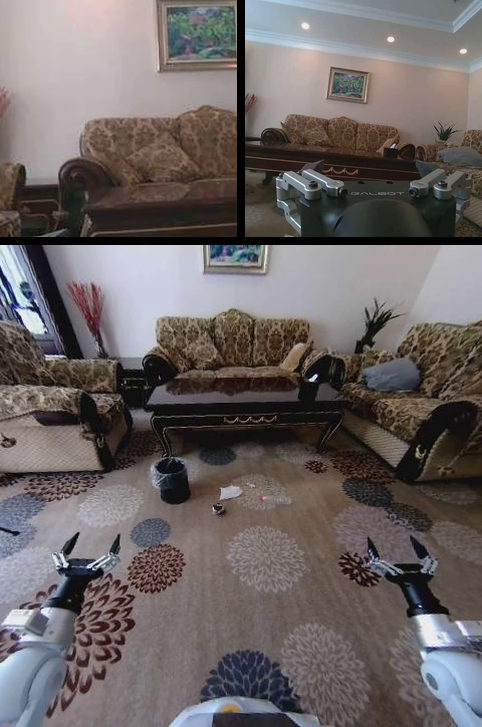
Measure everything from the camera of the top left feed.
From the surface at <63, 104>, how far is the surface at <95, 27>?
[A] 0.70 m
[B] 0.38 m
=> [A]
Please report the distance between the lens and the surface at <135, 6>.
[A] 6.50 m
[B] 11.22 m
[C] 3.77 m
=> [C]
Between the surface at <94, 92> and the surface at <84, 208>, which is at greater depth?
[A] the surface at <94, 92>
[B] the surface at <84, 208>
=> [A]
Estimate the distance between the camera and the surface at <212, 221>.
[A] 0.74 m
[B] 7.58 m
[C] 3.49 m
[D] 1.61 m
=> [D]
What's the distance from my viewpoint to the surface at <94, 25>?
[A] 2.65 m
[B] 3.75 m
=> [B]
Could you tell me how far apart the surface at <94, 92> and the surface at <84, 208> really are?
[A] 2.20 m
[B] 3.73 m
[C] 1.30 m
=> [A]
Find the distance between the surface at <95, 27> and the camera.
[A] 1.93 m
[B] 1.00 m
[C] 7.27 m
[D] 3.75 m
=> [D]
